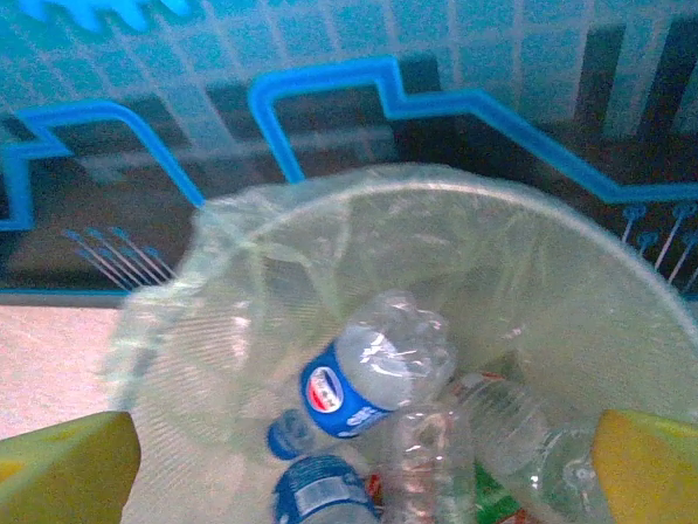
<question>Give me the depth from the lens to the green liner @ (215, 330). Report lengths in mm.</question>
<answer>roughly 257 mm</answer>
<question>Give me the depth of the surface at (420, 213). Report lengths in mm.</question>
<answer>roughly 258 mm</answer>
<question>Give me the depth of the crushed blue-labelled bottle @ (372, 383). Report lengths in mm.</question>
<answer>roughly 257 mm</answer>
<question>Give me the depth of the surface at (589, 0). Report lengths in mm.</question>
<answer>roughly 250 mm</answer>
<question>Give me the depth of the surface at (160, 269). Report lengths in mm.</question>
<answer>roughly 601 mm</answer>
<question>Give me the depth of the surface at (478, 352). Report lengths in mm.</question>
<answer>roughly 351 mm</answer>
